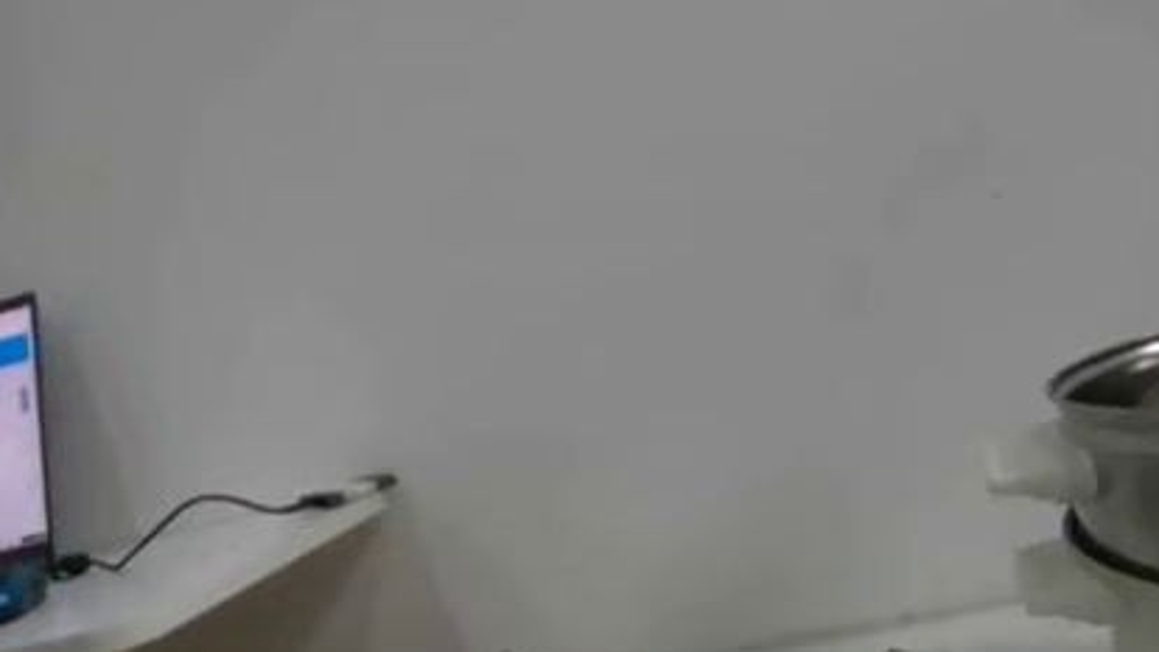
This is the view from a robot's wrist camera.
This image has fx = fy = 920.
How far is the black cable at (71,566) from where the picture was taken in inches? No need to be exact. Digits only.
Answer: 28
